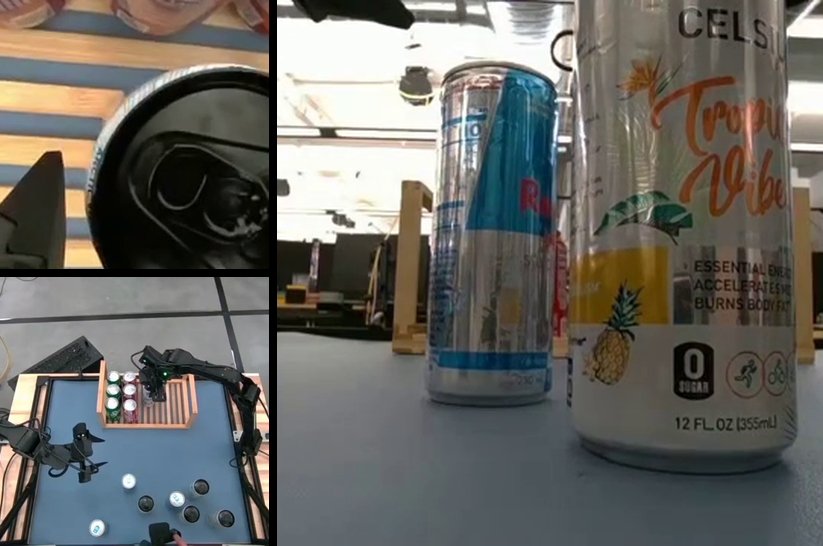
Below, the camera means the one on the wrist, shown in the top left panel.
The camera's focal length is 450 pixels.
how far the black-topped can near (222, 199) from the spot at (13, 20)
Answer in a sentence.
I get 14.8 cm.
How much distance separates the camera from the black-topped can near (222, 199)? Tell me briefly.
Around 7.9 cm.
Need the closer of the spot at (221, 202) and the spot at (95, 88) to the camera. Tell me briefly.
The spot at (221, 202), it seems.
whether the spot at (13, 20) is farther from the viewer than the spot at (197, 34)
nope
